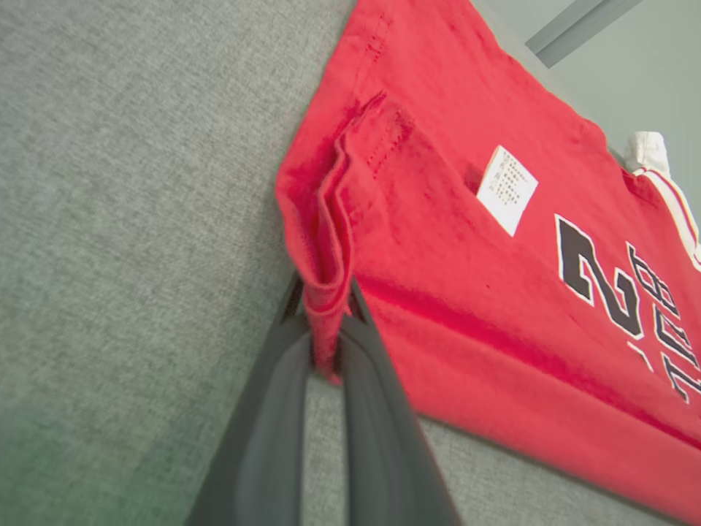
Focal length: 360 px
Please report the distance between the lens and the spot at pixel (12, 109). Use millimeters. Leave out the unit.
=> 72
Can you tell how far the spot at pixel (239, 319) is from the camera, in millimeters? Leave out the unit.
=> 92
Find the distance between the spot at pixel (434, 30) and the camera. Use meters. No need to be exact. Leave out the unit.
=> 0.19
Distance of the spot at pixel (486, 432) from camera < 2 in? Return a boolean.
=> false
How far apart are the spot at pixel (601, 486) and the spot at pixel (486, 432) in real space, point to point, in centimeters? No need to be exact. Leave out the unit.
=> 8
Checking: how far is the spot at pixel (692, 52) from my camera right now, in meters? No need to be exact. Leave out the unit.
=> 0.60
